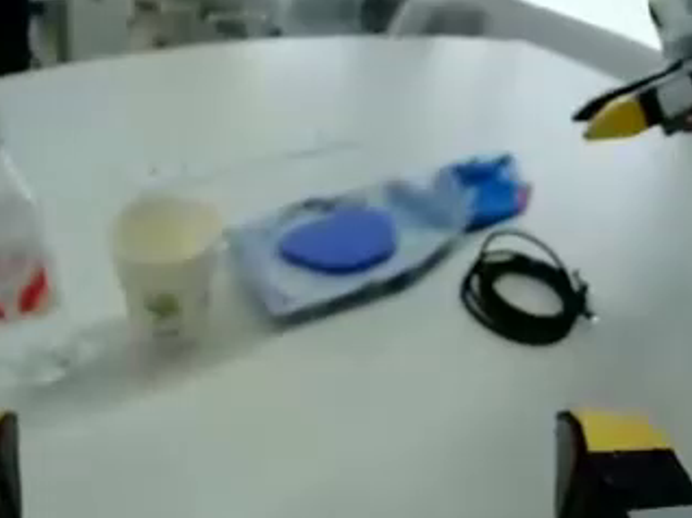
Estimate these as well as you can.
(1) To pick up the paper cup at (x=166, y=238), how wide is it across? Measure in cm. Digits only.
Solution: 5.4
